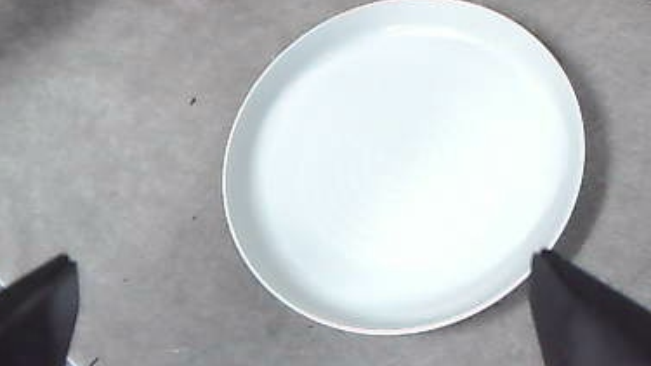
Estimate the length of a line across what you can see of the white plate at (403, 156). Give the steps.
True size ≈ 18.3 cm
Edges: (289, 306), (514, 25)
Size in the image = √((514 − 289)² + (306 − 25)²) = 360 px
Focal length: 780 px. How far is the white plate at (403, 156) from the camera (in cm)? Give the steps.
Depth = focal length × true size ÷ size in the image = 780 × 18.3 ÷ 360 = 39.6 cm
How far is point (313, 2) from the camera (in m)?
0.48
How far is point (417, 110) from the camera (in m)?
0.41
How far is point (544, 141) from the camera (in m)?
0.38
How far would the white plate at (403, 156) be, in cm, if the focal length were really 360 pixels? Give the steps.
Depth = focal length × true size ÷ size in the image = 360 × 18.3 ÷ 360 = 18.3 cm
